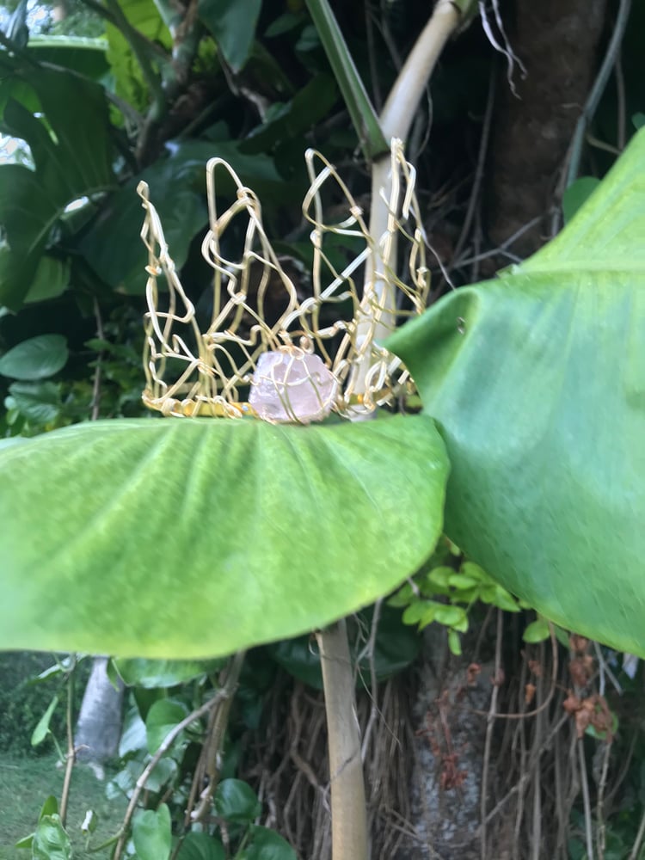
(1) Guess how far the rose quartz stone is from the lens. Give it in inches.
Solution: 19.9 inches.
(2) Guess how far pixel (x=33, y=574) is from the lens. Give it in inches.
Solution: 14.2 inches.
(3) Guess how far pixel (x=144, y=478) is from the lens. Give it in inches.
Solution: 15.7 inches.
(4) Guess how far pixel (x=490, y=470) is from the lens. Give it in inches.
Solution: 17.4 inches.
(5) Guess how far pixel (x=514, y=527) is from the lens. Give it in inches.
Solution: 17.0 inches.
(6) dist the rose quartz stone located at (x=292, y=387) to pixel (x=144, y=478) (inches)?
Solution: 5.2 inches.
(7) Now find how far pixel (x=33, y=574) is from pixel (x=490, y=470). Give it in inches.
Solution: 8.7 inches.
